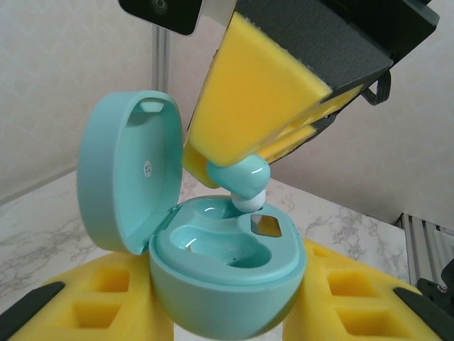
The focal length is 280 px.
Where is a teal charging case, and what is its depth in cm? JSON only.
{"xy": [228, 266], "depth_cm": 5.6}
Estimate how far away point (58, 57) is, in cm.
53.3
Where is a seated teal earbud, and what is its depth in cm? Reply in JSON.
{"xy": [246, 177], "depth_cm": 8.5}
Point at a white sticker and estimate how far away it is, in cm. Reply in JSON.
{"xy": [147, 167], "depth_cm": 8.5}
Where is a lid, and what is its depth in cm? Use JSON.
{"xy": [130, 170], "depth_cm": 7.3}
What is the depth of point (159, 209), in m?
0.09
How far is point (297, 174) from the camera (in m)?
0.76
